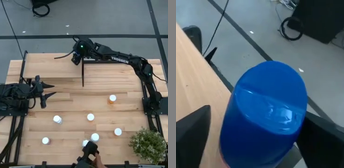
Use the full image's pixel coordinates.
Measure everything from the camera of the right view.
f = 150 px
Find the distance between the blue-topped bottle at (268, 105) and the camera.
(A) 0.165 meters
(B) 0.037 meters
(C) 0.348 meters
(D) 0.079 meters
(D) 0.079 meters

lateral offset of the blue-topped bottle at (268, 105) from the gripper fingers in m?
0.006 meters right

